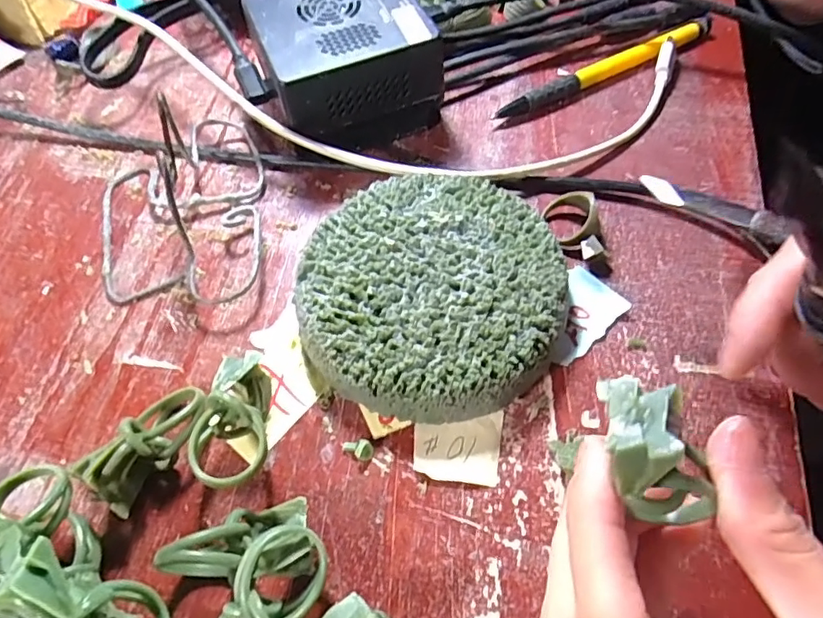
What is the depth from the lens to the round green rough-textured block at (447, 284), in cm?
21.6
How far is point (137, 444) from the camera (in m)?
0.180
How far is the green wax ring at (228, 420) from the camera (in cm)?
19.3
